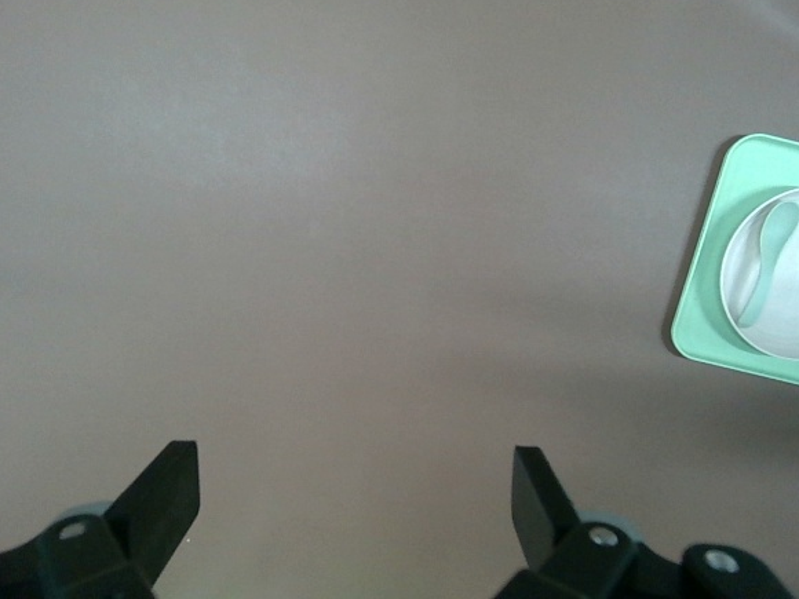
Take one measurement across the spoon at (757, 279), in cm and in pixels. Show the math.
Real size ≈ 14.7 cm
Edge pixels: (738, 326), (789, 203)
Size in the image = √((789 − 738)² + (326 − 203)²) = 133 px
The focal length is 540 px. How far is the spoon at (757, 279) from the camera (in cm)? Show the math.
Distance from the camera = focal length × real size ÷ size in the image = 540 × 14.7 ÷ 133 = 59.7 cm
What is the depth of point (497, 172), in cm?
60.8
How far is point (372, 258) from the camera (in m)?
0.62
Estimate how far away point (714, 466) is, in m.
0.64
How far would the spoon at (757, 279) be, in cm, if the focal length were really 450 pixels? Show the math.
Distance from the camera = focal length × real size ÷ size in the image = 450 × 14.7 ÷ 133 = 49.7 cm
